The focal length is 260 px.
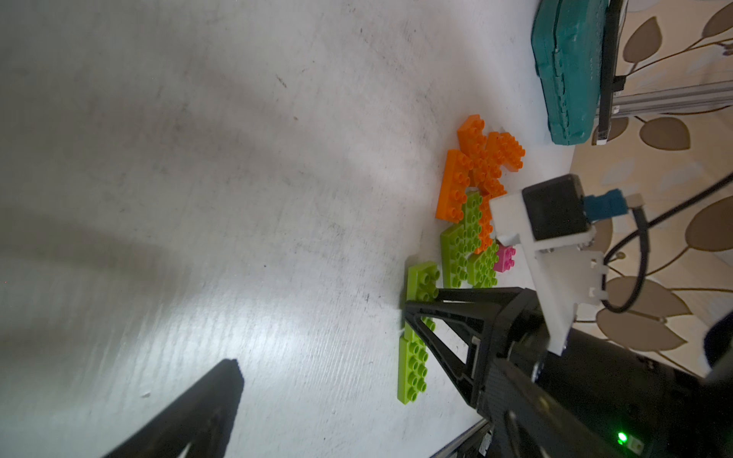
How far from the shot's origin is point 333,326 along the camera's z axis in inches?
7.04

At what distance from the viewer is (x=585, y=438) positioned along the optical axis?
61 millimetres

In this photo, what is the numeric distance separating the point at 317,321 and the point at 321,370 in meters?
0.035

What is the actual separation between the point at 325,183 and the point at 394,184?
6.5 centimetres

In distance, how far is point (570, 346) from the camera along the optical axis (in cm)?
16.7

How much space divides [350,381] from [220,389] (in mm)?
137

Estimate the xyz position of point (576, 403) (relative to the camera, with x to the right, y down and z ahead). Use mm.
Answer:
(125, 97, 151)

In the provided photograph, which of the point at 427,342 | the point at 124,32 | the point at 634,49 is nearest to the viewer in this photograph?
the point at 124,32

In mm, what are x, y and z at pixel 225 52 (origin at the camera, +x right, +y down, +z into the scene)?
(-61, -72, 112)

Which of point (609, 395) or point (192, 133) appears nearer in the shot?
point (192, 133)

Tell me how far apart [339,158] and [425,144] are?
0.094 metres

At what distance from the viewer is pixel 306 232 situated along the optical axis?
0.153m

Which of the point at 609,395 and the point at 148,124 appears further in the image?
the point at 609,395

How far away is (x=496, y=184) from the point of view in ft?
0.995

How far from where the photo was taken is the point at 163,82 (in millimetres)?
100

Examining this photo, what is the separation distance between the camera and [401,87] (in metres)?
0.191

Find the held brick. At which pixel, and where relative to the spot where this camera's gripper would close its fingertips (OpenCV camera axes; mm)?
(423, 281), offset (51, -6, 128)

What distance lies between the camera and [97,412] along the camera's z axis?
0.330 feet
